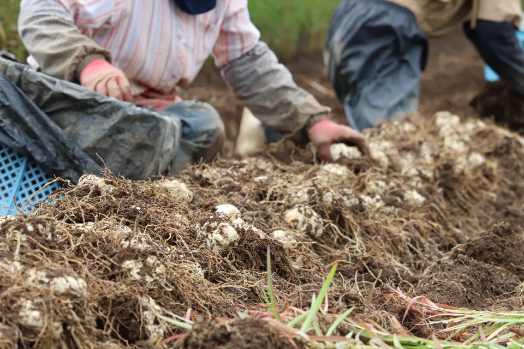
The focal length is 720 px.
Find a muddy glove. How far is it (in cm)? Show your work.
Location: (335, 136)
Opposite edges: (307, 134), (369, 144)
Size in the image = √((369 - 307)² + (144 - 134)²) = 63 px
Real size ≈ 16.0 cm
Distance from the camera = focal length × real size / size in the image = 720 × 16.0 / 63 = 182.9 cm
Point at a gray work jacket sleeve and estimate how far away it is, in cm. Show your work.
Location: (273, 93)
Opposite edges: (234, 59), (309, 127)
Size in the image = √((309 - 234)² + (127 - 59)²) = 101 px
Real size ≈ 26.7 cm
Distance from the camera = focal length × real size / size in the image = 720 × 26.7 / 101 = 190.3 cm
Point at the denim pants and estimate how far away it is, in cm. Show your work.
Location: (196, 133)
Opposite edges: (195, 163), (198, 101)
Size in the image = √((198 - 195)² + (163 - 101)²) = 62 px
Real size ≈ 16.0 cm
Distance from the camera = focal length × real size / size in the image = 720 × 16.0 / 62 = 185.8 cm
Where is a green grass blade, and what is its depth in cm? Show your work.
Location: (271, 288)
Opposite edges: (267, 245), (278, 320)
Size in the image = √((278 - 267)² + (320 - 245)²) = 76 px
Real size ≈ 12.1 cm
Distance from the camera = focal length × real size / size in the image = 720 × 12.1 / 76 = 114.6 cm
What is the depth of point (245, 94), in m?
1.925
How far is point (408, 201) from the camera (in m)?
1.715
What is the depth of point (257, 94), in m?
1.908
